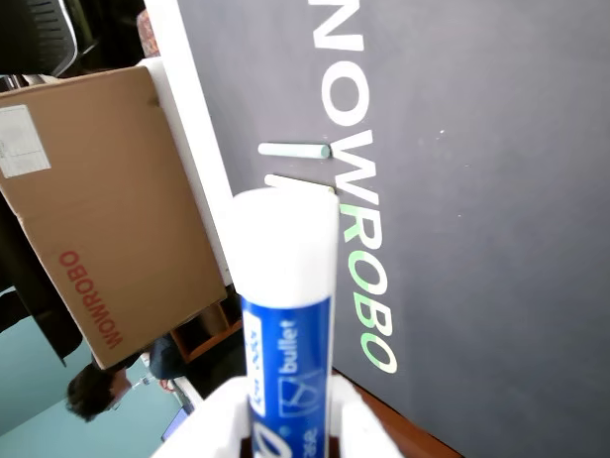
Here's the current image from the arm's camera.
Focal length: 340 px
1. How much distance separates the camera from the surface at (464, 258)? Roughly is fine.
~201 mm
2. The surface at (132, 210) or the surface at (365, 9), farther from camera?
the surface at (132, 210)
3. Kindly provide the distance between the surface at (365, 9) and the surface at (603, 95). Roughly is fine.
~121 mm
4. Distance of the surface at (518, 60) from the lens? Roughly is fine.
~146 mm
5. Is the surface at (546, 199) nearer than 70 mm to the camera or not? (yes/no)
no
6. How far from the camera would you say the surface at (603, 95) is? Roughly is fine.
~129 mm
